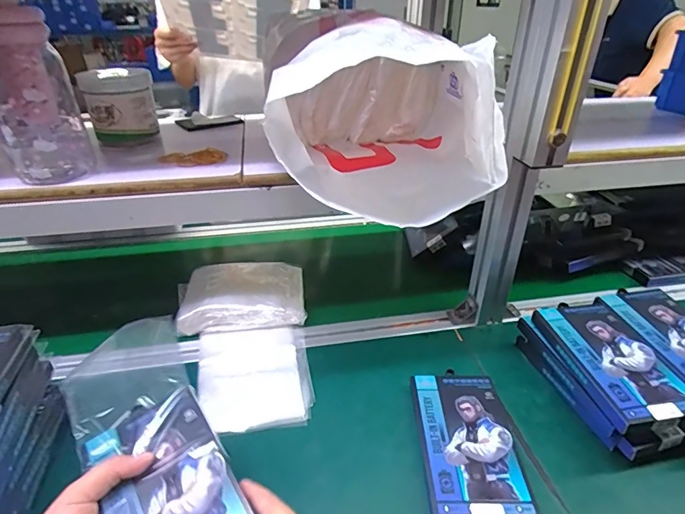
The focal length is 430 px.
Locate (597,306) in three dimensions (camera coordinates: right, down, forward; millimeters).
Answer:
(324, 63, 548)

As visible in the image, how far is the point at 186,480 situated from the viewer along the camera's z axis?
33.6cm

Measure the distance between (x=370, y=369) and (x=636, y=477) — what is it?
0.961ft

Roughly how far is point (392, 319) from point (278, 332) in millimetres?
166

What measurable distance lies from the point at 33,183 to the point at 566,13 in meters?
0.558

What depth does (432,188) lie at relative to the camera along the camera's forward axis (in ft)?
1.510

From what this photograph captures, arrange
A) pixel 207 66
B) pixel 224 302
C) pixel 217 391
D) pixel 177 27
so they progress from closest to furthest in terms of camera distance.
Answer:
pixel 217 391, pixel 224 302, pixel 177 27, pixel 207 66

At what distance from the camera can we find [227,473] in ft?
1.121

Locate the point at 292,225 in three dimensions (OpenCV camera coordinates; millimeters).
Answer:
(-106, -68, 911)

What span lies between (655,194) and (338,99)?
62.4cm

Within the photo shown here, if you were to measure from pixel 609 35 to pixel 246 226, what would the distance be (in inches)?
63.70

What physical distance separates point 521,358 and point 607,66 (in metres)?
1.624

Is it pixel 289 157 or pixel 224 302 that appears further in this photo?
pixel 224 302

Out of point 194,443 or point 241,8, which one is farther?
point 241,8

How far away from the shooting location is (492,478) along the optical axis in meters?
0.410

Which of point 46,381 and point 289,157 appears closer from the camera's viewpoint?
point 289,157

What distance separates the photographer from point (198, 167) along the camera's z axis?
1.687ft

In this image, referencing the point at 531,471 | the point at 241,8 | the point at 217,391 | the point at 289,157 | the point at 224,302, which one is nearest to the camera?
the point at 289,157

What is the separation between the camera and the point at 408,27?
1.351ft

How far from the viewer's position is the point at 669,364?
0.462m

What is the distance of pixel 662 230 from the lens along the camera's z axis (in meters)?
0.766

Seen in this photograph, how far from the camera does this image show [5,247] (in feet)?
2.709

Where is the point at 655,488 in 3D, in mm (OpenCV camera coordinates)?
(305, 225, 419)
